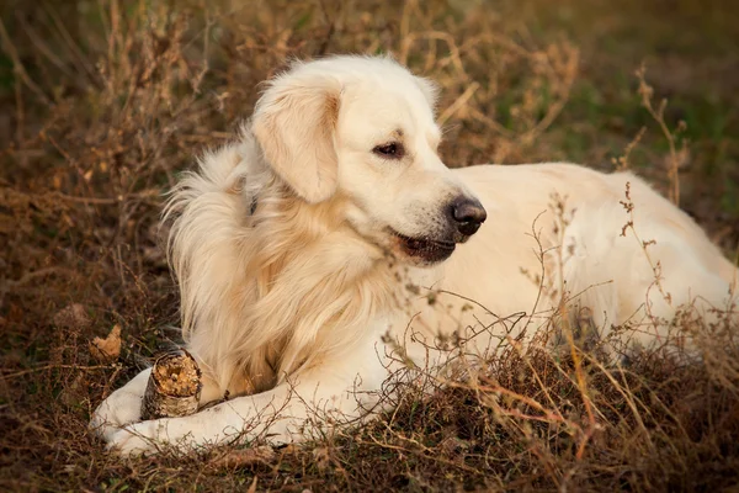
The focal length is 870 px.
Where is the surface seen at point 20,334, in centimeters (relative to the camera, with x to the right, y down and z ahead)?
(-153, 39, 383)

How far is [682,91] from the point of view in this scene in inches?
332

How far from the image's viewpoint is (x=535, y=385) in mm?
3086

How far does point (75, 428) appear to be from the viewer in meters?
3.09

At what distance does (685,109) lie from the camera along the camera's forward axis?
773 centimetres

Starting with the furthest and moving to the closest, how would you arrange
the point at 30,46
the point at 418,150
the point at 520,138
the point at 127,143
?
the point at 30,46 → the point at 520,138 → the point at 127,143 → the point at 418,150

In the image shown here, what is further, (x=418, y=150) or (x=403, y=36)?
(x=403, y=36)

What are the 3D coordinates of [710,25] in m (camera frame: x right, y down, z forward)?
(4.89, -3.17, 12.53)

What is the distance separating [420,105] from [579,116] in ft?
14.1

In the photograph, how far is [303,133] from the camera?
3129 millimetres

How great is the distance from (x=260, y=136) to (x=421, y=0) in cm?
347

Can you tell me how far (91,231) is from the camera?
4504 mm

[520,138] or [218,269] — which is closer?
[218,269]

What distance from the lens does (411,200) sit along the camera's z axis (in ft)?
10.4

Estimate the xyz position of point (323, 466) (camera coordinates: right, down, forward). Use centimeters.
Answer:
(-14, 69, 272)

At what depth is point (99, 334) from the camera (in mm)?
3789

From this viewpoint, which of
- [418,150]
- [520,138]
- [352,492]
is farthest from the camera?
[520,138]

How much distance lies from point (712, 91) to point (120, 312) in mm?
6603

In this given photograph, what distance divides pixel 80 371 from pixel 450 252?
1.50 m

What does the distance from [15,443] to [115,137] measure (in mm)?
1970

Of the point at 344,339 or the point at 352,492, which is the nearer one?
the point at 352,492

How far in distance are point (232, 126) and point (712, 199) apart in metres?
3.49

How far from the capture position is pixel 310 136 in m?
3.13
